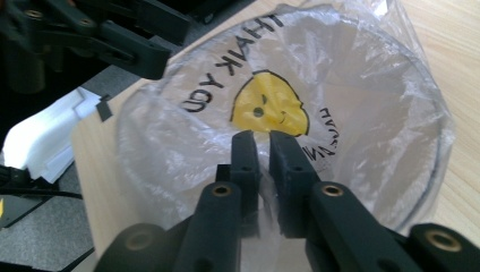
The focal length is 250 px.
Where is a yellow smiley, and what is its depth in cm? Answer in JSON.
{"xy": [270, 104], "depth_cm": 17.4}
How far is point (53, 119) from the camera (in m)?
1.43
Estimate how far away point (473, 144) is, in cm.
24.4
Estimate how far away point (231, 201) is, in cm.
6.6
